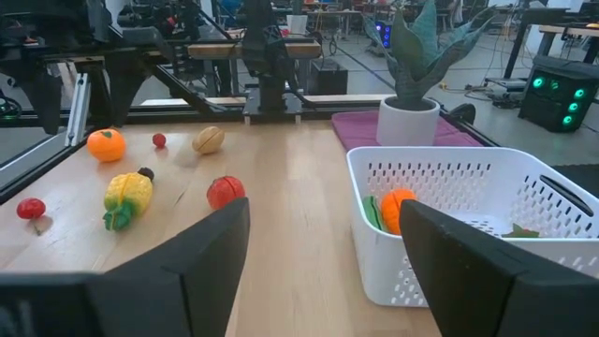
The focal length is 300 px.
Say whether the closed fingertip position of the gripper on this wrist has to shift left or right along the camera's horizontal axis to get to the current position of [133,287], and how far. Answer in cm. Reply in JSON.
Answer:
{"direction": "left", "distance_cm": 3.3}

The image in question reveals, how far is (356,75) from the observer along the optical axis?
3882mm

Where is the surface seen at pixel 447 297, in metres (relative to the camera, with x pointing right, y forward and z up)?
(0.040, 0.080, -0.035)

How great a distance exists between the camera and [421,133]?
19.80 inches

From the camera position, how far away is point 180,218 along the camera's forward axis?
1.213ft

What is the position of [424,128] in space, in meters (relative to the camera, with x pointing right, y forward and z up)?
(0.208, 0.499, 0.063)

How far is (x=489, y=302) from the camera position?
66 millimetres

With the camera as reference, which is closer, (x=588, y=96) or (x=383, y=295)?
(x=383, y=295)

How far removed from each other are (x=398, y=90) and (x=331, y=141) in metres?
0.146

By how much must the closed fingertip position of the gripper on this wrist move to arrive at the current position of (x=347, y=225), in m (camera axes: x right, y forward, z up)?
(0.048, 0.250, -0.050)

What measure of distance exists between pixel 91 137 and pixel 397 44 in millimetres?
497

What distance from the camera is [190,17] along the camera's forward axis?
6.995 ft

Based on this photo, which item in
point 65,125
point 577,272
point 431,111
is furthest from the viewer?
point 65,125

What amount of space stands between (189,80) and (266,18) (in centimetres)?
167.3

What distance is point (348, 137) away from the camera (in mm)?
568

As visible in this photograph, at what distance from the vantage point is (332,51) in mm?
4294

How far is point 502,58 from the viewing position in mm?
3869

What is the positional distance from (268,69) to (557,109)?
328.5 cm

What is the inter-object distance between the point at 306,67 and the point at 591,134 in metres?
2.685

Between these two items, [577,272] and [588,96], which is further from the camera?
[588,96]

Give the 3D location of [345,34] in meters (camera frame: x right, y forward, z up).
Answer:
(0.692, 4.406, 1.928)

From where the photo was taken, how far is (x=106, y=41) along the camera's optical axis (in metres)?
0.320

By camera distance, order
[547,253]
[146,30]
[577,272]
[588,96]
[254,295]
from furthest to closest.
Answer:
[588,96]
[146,30]
[254,295]
[547,253]
[577,272]

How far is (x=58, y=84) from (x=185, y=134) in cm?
27.2

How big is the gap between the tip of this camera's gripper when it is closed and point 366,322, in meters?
0.184

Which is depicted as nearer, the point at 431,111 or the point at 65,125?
the point at 431,111

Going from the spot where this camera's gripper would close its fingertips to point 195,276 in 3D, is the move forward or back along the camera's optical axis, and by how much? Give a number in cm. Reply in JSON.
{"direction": "back", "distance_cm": 4.8}
